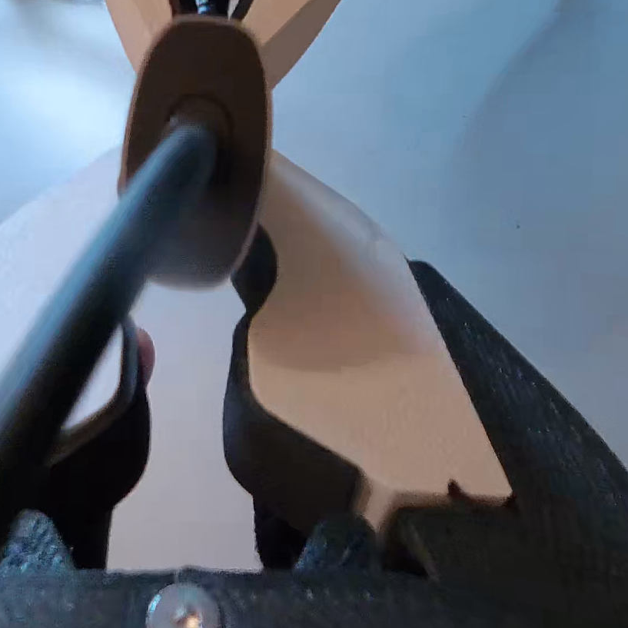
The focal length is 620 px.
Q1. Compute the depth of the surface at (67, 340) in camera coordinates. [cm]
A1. 7.0 centimeters.

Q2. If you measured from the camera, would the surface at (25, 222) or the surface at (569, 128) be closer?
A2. Closer: the surface at (25, 222)

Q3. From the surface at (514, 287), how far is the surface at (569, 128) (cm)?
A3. Looks like 7.1 centimeters.

